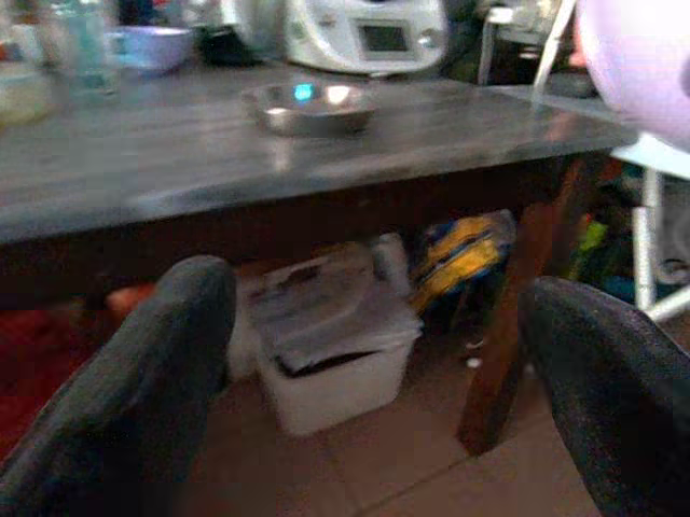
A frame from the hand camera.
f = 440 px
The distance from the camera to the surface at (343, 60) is 30 inches.
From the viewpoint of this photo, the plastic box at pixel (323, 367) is 36 inches away.
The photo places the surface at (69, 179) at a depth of 14 inches.
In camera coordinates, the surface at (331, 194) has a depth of 16 inches.
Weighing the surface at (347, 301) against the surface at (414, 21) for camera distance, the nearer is the surface at (414, 21).
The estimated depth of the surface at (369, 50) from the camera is 31 inches.
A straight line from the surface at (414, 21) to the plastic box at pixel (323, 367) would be 28 inches long.
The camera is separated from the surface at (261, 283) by 38 inches.
